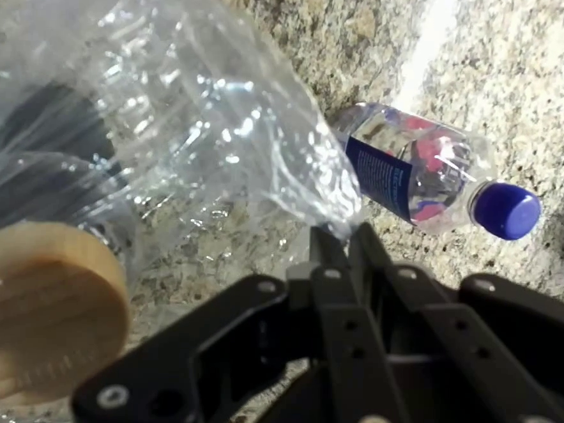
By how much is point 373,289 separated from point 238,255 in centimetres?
27.4

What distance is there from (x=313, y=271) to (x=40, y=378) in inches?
3.24

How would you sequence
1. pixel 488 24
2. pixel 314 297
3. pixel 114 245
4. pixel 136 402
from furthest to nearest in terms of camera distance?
pixel 488 24 > pixel 114 245 > pixel 314 297 > pixel 136 402

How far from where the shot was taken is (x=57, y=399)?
0.134 metres

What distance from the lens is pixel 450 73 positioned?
0.431 m

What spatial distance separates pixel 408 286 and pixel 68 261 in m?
0.090

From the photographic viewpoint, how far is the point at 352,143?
1.152 ft

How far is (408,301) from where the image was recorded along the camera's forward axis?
11.8cm

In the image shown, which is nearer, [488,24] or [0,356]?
[0,356]

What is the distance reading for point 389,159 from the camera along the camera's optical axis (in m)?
0.312

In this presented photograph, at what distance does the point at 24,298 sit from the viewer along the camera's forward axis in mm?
119

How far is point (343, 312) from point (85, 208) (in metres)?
0.099

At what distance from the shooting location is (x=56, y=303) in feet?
0.404

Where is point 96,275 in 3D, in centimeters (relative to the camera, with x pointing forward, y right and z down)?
(12.6, -5.1, 1.7)

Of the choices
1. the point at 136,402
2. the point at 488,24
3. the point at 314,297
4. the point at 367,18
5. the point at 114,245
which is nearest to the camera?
the point at 136,402

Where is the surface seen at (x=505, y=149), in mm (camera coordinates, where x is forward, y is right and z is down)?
(496, 231, -65)

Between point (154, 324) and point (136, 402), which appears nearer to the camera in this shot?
point (136, 402)

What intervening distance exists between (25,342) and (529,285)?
2.046 ft

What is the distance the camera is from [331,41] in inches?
14.62

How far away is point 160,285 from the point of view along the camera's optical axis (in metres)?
0.386

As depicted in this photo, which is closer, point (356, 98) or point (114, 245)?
point (114, 245)

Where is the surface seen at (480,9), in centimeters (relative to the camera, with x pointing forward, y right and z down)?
(41.8, 17.3, -17.7)

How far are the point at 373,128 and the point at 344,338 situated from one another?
10.75 inches
